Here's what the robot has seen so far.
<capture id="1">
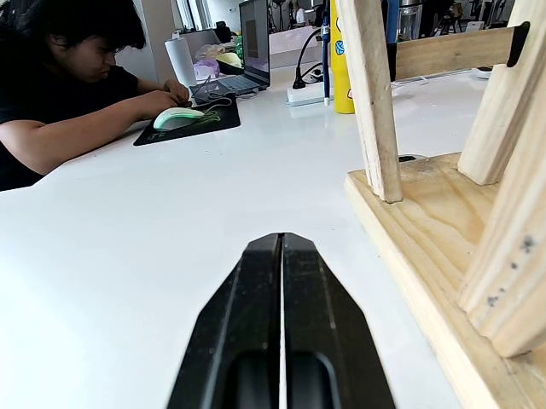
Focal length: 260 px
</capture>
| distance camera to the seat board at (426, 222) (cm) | 21 |
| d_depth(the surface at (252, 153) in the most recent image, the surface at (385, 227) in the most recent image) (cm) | 23 |
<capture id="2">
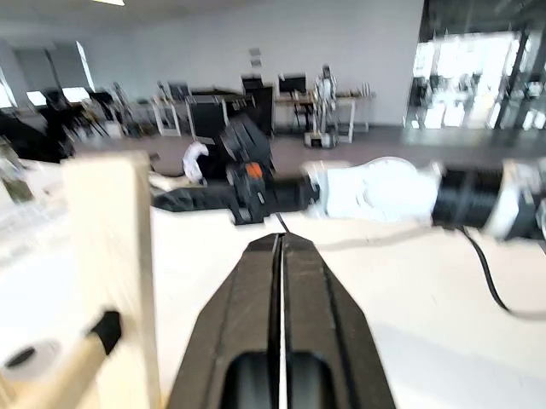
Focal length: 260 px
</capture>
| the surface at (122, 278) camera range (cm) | 16 |
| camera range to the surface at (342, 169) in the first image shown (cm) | 34 |
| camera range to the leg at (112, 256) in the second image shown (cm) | 16 |
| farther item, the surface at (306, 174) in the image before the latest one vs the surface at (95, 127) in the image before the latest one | surface at (95, 127) in the image before the latest one |
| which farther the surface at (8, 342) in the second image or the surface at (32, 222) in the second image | surface at (32, 222) in the second image |
